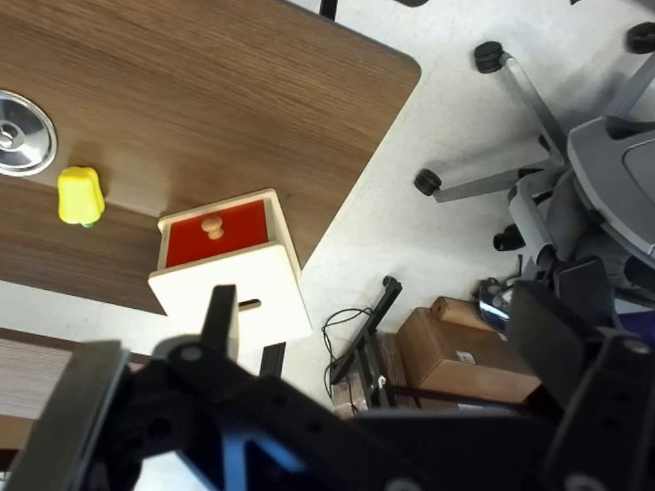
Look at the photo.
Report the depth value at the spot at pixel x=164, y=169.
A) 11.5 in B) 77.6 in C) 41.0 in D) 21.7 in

D) 21.7 in

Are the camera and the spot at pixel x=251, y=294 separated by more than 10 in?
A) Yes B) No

A) Yes

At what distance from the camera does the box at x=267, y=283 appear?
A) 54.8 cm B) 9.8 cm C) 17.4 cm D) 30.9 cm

A) 54.8 cm

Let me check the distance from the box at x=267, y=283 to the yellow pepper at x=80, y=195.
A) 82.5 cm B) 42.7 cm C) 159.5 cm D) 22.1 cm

D) 22.1 cm

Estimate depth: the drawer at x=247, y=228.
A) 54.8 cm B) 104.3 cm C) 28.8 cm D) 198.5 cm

A) 54.8 cm

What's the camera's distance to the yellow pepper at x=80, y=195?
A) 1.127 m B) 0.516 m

B) 0.516 m

